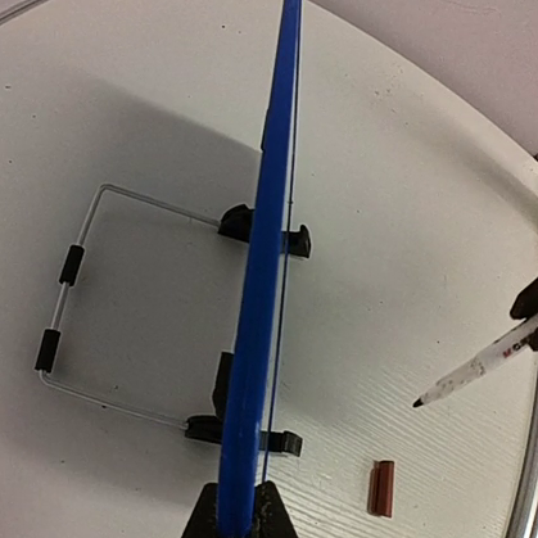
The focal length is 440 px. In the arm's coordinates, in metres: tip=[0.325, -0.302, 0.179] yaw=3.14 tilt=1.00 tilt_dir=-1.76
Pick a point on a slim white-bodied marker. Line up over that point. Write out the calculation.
Slim white-bodied marker: at (512, 343)
Spot straight below the gripper: (163, 500)
Offset right in the image ≈ 0.107 m
Offset up in the image ≈ 0.047 m
Image right, in the arm's axes = (cos(yaw), sin(yaw)) = (cos(3.14), sin(3.14)) = (-1.000, 0.002)
Image up, in the arm's axes = (-sin(yaw), cos(yaw)) = (-0.002, -1.000)
Move = offset right × image right + offset up × image up = 0.107 × (-1.000, 0.002) + 0.047 × (-0.002, -1.000) = (-0.107, -0.047) m
Goal = tip + move = (0.325, -0.302) + (-0.107, -0.047) = (0.218, -0.349) m
Length of the move = √((-0.107)² + (-0.047)²) = 0.117 m
Lined up to begin with (within 0.02 m)? 0.117 ≥ 0.02, so no
